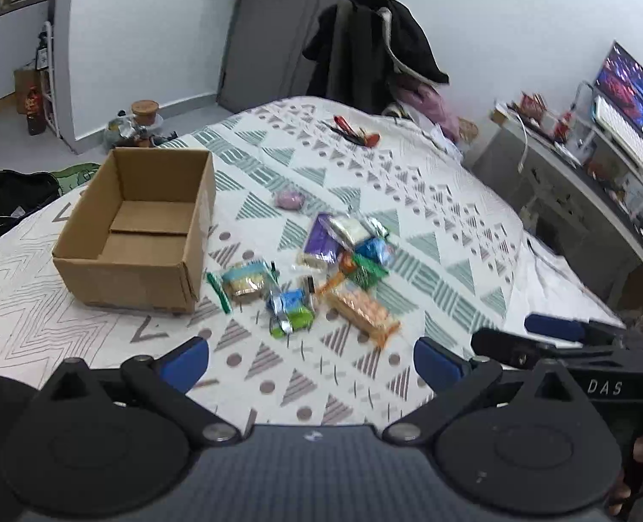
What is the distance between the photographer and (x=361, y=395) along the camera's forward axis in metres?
0.33

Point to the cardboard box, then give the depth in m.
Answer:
(142, 231), 0.395 m

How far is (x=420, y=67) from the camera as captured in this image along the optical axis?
2.789 ft

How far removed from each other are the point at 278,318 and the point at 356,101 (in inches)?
31.01

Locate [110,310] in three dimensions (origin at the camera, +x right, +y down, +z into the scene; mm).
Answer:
(-253, 59, 317)

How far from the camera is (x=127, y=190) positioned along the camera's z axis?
417mm

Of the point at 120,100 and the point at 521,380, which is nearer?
the point at 521,380

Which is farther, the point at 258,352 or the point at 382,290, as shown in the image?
the point at 382,290

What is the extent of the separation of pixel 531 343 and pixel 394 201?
19.96 inches

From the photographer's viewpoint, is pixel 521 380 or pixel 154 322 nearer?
pixel 521 380

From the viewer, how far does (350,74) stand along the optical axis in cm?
88.6

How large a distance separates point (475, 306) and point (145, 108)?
1514mm

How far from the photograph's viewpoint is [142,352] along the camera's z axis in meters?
0.30

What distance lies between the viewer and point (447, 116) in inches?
38.74

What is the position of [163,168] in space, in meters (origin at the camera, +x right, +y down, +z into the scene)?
(-0.226, -0.134, 0.401)

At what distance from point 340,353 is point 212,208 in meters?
0.26

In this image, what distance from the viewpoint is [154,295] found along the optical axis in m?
0.30

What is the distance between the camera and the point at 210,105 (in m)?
1.71
